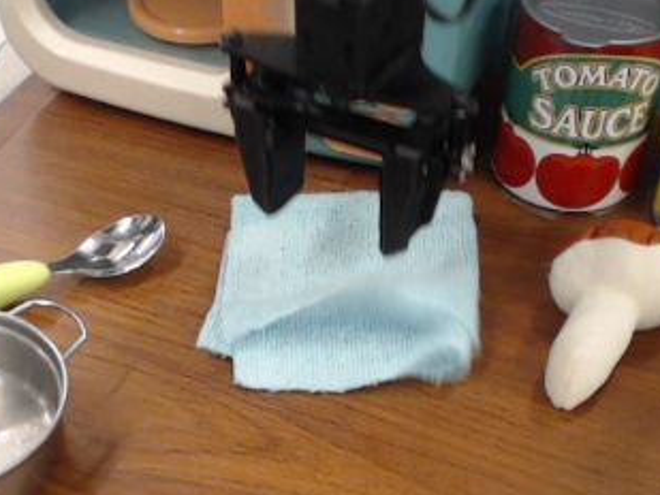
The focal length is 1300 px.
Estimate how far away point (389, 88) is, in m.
0.456
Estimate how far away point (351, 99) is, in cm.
45.7
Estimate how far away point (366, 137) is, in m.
0.474
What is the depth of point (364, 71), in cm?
44.8
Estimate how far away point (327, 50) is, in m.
0.449
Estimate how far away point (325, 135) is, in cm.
48.3
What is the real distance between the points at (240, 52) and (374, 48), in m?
0.059
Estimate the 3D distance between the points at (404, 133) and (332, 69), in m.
0.036
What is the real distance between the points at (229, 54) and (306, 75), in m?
0.036
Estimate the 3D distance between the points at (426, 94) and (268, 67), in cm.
6.0
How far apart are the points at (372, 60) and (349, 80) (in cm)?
1.1
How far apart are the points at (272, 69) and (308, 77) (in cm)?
1.7
